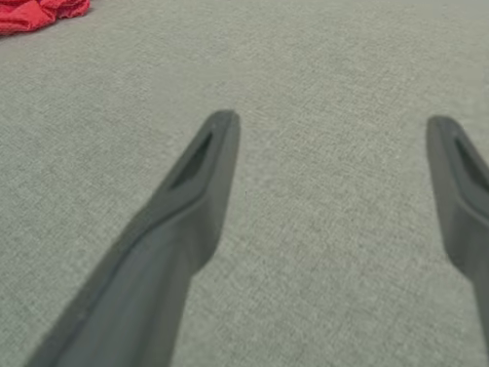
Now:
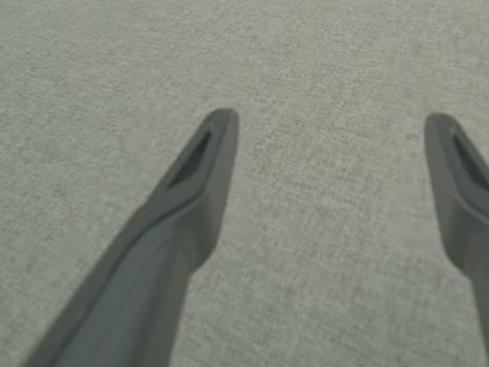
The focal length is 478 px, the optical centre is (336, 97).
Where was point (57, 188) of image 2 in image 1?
[311, 225]
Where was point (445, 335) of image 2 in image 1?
out of view
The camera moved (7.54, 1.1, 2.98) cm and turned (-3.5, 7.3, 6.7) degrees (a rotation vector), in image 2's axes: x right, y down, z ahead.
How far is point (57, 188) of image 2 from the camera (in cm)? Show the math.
Same point in image 1: (311, 225)
Lens distortion: small
Corrected for the turn = (311, 225) rotated by (3.5, -7.3, -6.7) degrees = (264, 201)
Parallax in x = 264 − 57 = 207 px
Pixels from centre = 264 − 336 = -72 px
Depth = (focal length × move right − pixels from centre × move ahead) ÷ parallax = (478 × 7.54 − (-72) × 2.98) ÷ 207 = (3604.12 − (-214.56)) ÷ 207 = 3818.68 ÷ 207 = 18.4 cm
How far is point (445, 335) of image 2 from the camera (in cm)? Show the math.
Same point in image 1: out of view, so can't triangulate
Depth ≈ 12.9 cm
